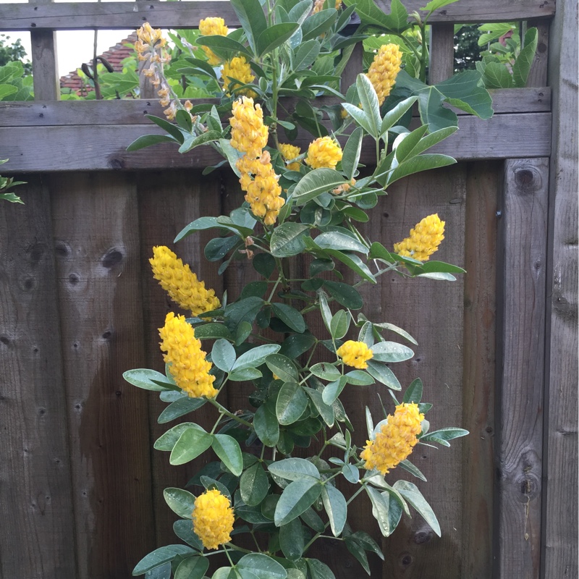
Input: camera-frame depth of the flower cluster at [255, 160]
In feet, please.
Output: 3.5 feet
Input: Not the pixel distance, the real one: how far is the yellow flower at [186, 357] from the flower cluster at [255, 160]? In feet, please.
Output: 0.9 feet
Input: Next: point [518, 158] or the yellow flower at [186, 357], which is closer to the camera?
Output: The yellow flower at [186, 357]
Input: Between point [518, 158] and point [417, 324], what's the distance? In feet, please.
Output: 1.1 feet
